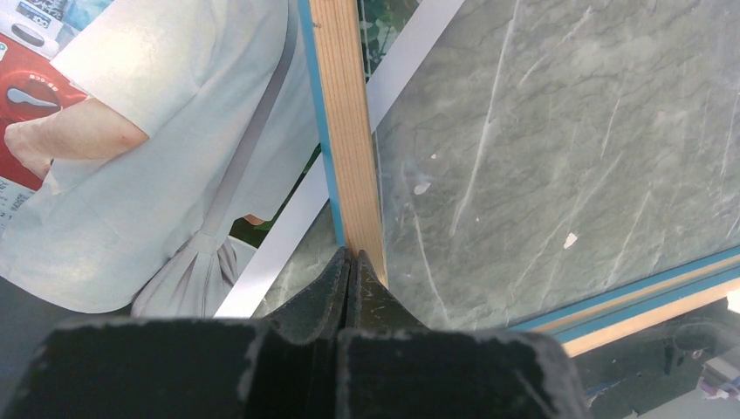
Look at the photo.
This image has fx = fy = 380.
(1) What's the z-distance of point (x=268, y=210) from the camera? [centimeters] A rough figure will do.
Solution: Roughly 15 cm from the viewpoint.
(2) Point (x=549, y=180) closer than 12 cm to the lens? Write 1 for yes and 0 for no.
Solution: 0
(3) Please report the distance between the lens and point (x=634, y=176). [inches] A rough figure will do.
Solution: About 9 in.
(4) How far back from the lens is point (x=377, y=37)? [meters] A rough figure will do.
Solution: Somewhere near 0.14 m.
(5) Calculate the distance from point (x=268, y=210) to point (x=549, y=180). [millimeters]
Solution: About 144 mm, straight-line.
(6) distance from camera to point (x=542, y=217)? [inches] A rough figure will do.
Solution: 8 in or so.
